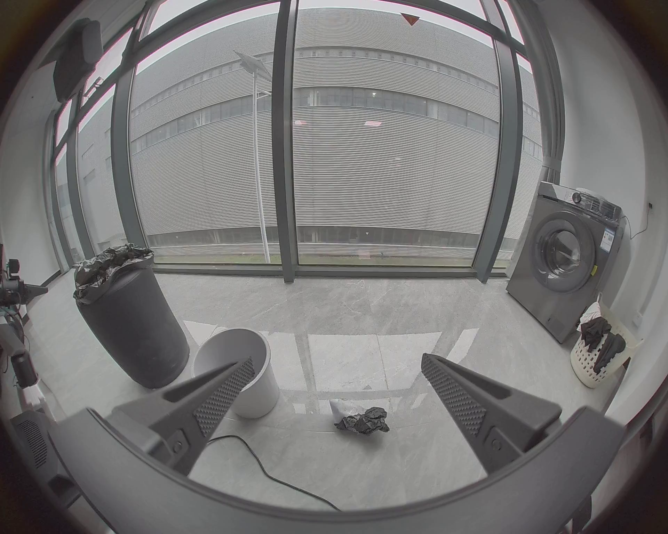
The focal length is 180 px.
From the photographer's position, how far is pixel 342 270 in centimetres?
115.4

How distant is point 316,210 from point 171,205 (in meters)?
1.077

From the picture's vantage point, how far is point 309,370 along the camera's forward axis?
61.2 cm

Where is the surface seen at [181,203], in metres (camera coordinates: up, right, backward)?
(0.451, -1.066, -0.992)

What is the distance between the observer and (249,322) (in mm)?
816

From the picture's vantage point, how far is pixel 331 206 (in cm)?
103.9

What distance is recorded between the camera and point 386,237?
112.2 centimetres

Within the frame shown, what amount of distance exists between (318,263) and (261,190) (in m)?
0.586

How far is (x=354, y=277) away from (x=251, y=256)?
28.17 inches

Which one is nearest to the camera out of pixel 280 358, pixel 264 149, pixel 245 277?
pixel 280 358

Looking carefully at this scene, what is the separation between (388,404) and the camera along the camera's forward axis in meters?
0.485

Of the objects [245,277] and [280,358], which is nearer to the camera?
[280,358]

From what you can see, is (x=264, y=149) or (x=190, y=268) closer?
(x=264, y=149)

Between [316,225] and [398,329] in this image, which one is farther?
[316,225]

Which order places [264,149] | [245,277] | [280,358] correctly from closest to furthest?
[280,358] → [264,149] → [245,277]

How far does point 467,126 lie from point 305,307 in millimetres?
1447

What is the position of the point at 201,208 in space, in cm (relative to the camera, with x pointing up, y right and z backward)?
(40.1, -89.2, -101.8)

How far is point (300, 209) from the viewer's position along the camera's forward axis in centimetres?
104.7

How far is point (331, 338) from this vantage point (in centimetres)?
74.0

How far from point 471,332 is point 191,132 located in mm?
1954

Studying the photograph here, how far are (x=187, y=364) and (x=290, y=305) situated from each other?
0.558 m

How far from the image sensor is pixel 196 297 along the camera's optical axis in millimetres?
956

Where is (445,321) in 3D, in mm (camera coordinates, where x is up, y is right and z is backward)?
(-266, 556, -793)
